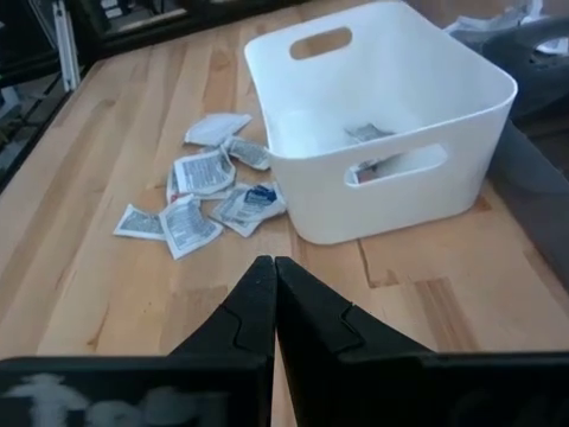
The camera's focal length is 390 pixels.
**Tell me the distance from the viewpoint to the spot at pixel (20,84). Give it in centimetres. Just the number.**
69.9

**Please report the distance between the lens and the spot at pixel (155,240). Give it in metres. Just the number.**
0.302

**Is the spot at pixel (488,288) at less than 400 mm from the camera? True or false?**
True.

